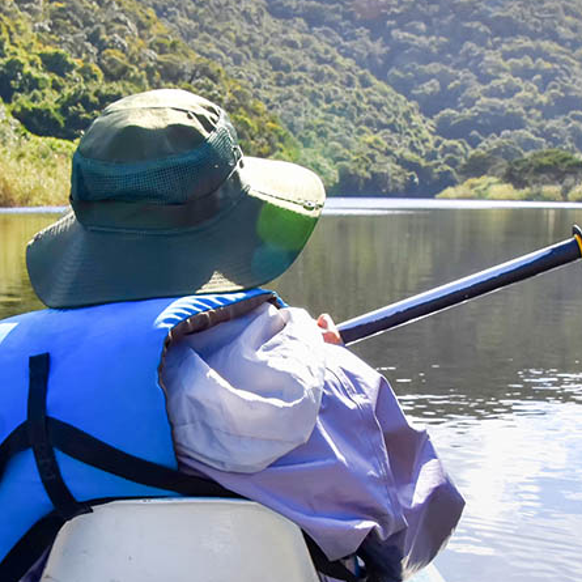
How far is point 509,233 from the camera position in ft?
78.0

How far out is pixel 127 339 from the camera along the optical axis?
1.50 meters

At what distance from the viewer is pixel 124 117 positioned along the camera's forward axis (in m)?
1.71

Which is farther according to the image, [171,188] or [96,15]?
[96,15]

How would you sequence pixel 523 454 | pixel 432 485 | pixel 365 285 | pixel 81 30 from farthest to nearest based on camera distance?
pixel 81 30 → pixel 365 285 → pixel 523 454 → pixel 432 485

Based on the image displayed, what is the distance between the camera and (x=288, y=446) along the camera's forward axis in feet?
4.91

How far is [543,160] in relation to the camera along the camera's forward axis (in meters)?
66.5

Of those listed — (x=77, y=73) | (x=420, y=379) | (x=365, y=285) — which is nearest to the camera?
(x=420, y=379)

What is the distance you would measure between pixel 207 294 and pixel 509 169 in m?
71.9

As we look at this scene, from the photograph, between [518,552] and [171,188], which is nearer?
[171,188]

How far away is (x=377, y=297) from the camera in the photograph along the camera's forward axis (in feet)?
36.9

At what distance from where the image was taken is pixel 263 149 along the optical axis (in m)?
59.1

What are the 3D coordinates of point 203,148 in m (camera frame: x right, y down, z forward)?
(-0.13, -0.20, 1.72)

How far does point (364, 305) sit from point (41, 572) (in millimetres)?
9007

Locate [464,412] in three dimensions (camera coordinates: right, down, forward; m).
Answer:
(0.92, 0.64, 6.29)

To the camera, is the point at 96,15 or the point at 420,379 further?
the point at 96,15

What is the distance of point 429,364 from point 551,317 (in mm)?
3001

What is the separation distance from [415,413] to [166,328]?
4.80 metres

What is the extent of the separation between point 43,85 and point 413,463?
40.5 metres

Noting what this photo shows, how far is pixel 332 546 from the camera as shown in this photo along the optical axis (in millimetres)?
1559

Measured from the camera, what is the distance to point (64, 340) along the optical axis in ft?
5.00

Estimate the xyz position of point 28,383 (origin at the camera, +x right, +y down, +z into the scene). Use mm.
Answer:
(-339, 119, 1509)

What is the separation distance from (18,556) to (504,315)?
9345mm
